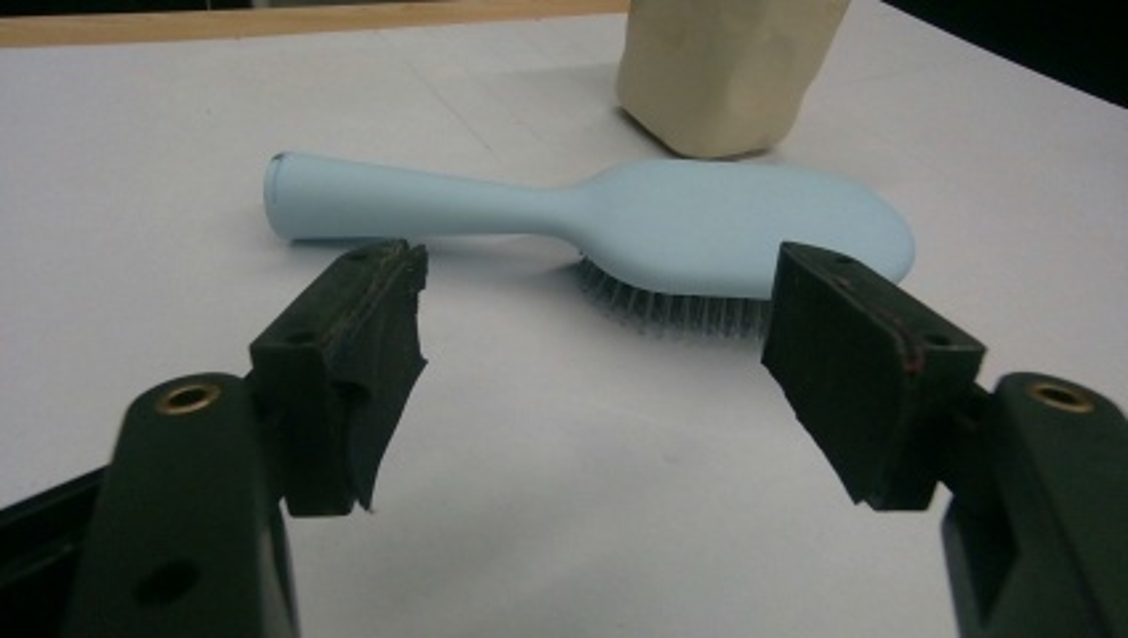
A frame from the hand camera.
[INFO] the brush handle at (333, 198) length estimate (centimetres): 10
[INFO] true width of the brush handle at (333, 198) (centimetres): 2
